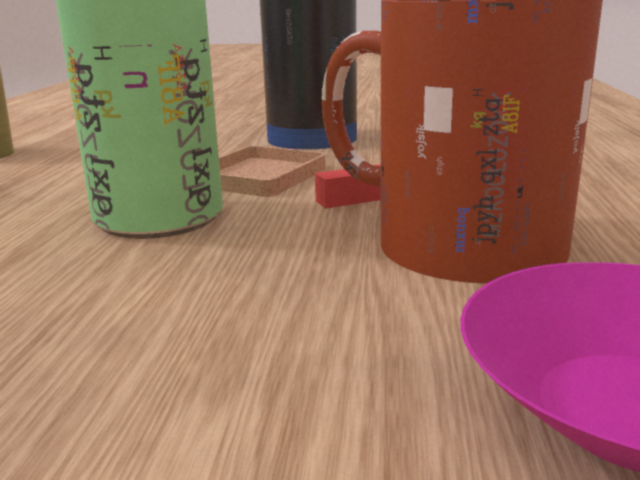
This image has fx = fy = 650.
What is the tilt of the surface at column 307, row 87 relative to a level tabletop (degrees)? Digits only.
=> 90
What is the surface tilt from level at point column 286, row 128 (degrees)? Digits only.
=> 89
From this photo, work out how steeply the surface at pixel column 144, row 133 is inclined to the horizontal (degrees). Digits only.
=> 90
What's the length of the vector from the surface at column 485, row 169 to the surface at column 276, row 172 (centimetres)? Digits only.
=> 19
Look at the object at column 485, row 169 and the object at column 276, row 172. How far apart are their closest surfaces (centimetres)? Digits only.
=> 5
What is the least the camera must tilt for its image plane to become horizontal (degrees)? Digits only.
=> 69
